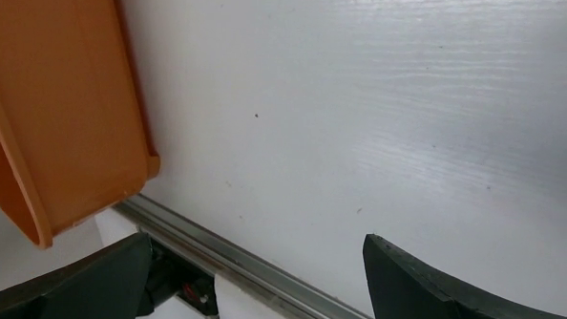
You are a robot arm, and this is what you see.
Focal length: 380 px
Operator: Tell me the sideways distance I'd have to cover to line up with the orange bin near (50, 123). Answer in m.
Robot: It's 0.214 m left.
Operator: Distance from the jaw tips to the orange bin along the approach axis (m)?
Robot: Around 0.208 m to go.
